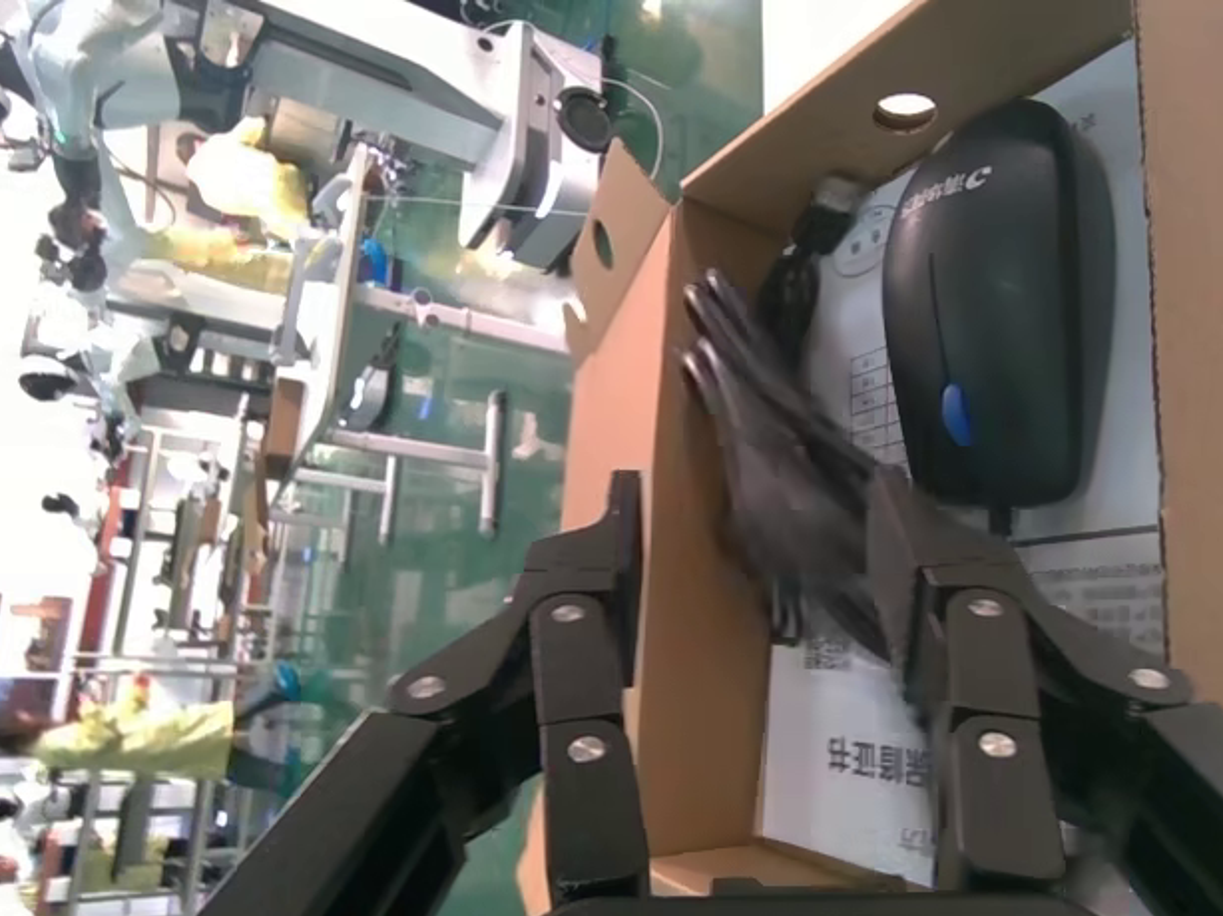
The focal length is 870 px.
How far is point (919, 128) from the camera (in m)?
0.270
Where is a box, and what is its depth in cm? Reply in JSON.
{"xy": [965, 50], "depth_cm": 23.6}
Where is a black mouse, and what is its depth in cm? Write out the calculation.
Position in the image: (988, 283)
Edges: (997, 108), (997, 508)
Size in pixels = 508 − 108 = 400 px
True size ≈ 10.2 cm
Depth = focal length × true size / size in pixels = 870 × 10.2 / 400 = 22.2 cm
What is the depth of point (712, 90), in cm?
192.9
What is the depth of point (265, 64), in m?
1.989
